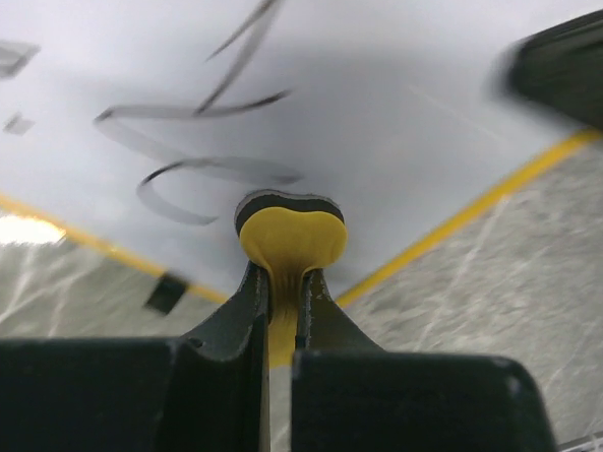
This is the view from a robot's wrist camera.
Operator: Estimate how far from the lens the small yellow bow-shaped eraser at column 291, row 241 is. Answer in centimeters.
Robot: Roughly 13.1 centimeters from the viewpoint.
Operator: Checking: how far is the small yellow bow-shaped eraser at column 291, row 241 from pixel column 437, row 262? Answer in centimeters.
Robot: That's roughly 21.1 centimeters.
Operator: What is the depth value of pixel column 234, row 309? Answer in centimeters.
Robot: Roughly 10.0 centimeters.
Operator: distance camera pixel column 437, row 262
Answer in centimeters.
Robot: Looks like 30.9 centimeters.
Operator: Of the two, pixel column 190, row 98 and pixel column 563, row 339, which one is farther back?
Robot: The farther one is pixel column 563, row 339.
